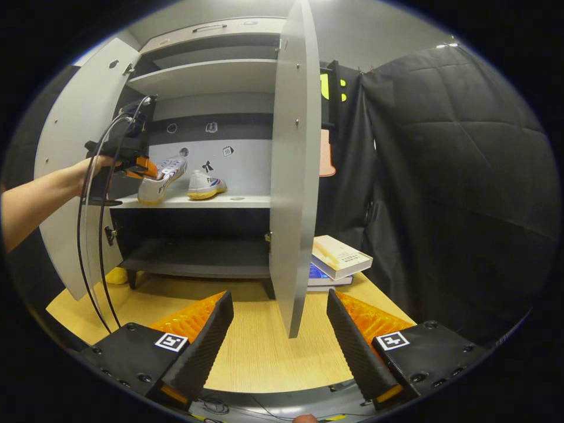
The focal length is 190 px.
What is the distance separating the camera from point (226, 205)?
41.0cm

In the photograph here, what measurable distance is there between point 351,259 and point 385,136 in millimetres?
747

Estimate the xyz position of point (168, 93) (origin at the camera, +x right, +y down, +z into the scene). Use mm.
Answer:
(-400, -483, 442)

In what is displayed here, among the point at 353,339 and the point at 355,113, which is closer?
the point at 353,339

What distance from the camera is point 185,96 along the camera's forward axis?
1.675 feet

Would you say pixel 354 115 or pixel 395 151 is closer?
pixel 395 151

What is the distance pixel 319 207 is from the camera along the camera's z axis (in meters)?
1.04

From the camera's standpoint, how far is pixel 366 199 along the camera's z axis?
100.7cm

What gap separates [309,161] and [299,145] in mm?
31

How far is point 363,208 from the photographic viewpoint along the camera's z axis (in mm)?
1020

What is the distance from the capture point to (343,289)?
2.050 ft

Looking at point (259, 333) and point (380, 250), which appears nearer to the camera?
point (259, 333)

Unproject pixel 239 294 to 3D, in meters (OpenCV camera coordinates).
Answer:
(-0.121, 0.267, 0.474)

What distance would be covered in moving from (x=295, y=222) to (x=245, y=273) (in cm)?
29.0

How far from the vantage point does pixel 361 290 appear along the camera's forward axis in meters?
0.61

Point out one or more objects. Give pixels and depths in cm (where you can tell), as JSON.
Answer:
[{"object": "held shoe", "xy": [158, 182], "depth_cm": 34.9}, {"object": "bare forearm", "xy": [38, 200]}, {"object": "white shelf", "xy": [249, 201], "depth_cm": 42.2}, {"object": "shoe cabinet", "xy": [208, 76]}]

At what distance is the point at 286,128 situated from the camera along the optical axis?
0.808 ft

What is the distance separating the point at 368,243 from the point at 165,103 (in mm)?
1288
